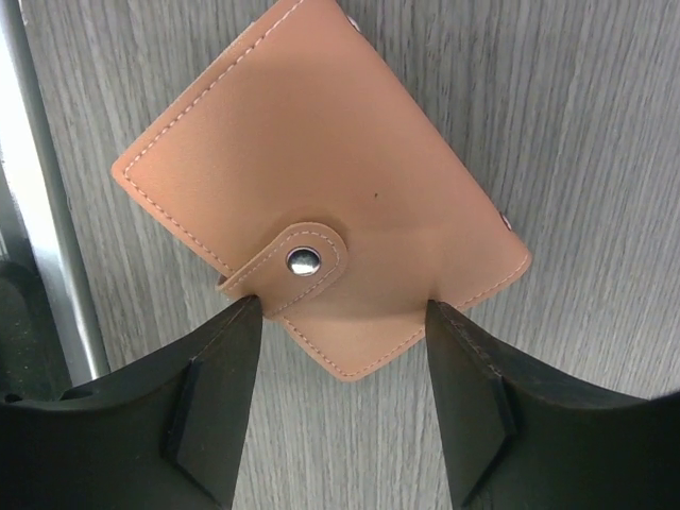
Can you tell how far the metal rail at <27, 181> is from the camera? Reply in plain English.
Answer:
In this image, the depth of the metal rail at <27, 181> is roughly 0.142 m.
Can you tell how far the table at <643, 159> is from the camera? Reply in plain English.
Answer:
In this image, the depth of the table at <643, 159> is roughly 0.146 m.
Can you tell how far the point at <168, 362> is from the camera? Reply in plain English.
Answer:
In this image, the depth of the point at <168, 362> is roughly 0.095 m.
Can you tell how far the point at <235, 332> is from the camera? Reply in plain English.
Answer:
In this image, the depth of the point at <235, 332> is roughly 0.118 m.
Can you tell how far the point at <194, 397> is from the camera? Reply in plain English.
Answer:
In this image, the depth of the point at <194, 397> is roughly 0.086 m.
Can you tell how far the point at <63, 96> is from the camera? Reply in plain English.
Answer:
In this image, the depth of the point at <63, 96> is roughly 0.134 m.
